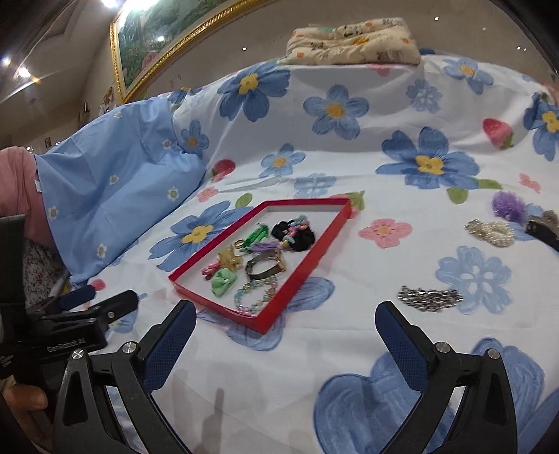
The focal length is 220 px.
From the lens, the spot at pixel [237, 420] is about 11.7 centimetres away.
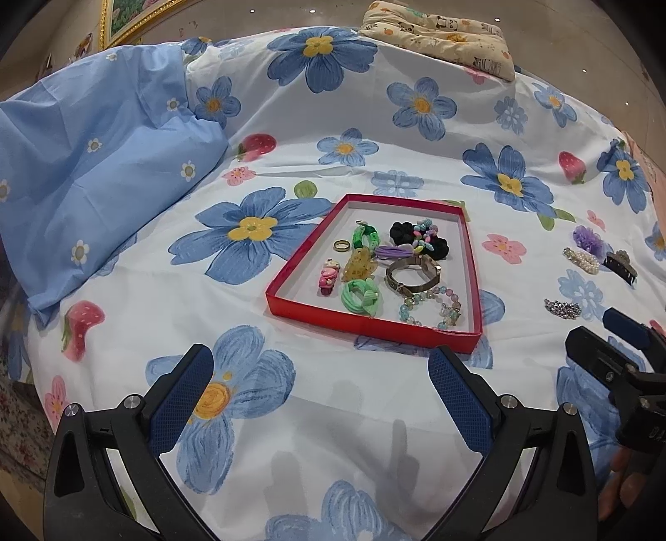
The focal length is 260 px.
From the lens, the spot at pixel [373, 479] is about 11.2 centimetres away.
